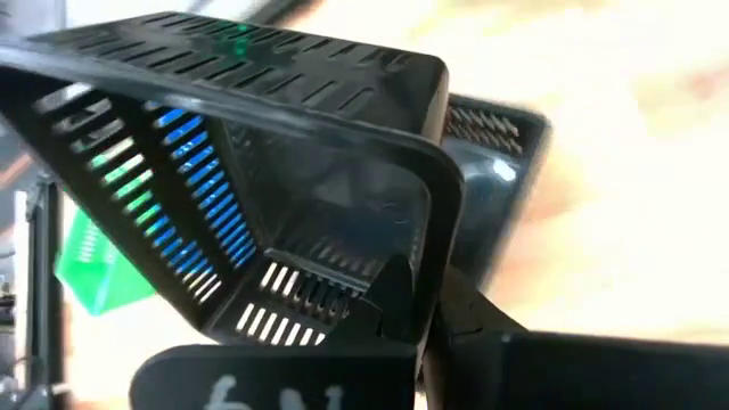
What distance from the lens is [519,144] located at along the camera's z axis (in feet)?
0.72

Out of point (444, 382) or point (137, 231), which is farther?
point (137, 231)

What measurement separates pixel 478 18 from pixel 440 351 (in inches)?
10.51

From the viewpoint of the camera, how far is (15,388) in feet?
1.72

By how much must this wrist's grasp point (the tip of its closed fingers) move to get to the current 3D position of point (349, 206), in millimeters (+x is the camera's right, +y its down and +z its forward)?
(-20, -19, 58)

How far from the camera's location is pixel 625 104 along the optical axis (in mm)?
217

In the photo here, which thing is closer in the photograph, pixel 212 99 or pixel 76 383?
pixel 212 99

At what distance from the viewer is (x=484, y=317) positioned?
68mm

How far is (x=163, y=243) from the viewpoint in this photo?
15.1 cm

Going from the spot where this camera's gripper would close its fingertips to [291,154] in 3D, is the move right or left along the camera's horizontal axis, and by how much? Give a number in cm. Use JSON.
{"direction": "left", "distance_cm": 4.4}

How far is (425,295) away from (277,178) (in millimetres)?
111

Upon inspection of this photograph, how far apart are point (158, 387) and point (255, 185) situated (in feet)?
0.49

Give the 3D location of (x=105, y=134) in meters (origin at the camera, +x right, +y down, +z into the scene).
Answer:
(-0.089, -0.024, 0.123)

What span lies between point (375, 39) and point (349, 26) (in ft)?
0.11

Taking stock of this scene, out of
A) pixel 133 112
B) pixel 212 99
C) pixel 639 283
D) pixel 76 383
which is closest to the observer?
pixel 212 99

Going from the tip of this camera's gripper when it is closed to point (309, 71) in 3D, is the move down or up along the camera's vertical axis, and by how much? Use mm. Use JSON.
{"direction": "up", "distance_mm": 51}

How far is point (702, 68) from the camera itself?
0.20 metres

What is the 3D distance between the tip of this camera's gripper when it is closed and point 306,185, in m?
0.07

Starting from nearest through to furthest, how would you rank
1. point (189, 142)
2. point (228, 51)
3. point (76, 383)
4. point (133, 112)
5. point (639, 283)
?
point (228, 51)
point (133, 112)
point (189, 142)
point (639, 283)
point (76, 383)

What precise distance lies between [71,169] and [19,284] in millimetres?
629

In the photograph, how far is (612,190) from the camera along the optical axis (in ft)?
0.71

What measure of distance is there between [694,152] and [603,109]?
5.1 centimetres

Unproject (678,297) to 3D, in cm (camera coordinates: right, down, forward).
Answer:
(16.7, 4.9, 19.8)

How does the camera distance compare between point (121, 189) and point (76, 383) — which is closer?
point (121, 189)

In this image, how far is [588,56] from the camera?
0.23 m

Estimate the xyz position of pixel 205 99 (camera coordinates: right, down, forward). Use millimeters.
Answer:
(-31, -20, 70)

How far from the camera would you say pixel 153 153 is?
0.14 m
